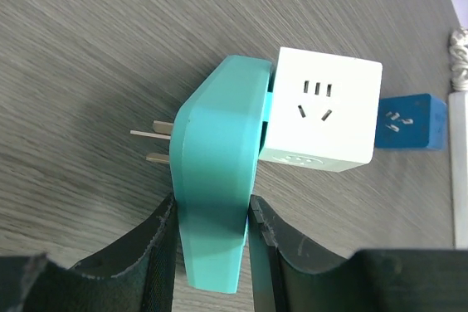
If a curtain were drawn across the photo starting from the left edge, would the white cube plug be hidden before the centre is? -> no
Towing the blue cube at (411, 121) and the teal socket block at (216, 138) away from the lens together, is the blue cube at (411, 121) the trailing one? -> no
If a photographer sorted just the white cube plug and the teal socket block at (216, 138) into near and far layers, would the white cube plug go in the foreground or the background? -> the background
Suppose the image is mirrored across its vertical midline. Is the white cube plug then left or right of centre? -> left
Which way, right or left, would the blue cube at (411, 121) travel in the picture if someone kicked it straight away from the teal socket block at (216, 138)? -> right
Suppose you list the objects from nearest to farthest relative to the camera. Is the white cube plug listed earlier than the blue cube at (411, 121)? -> yes
